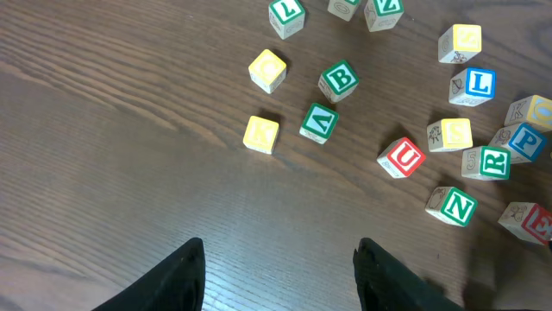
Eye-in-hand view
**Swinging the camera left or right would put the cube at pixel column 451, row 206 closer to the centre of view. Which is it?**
right

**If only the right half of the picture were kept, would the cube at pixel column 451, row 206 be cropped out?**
no

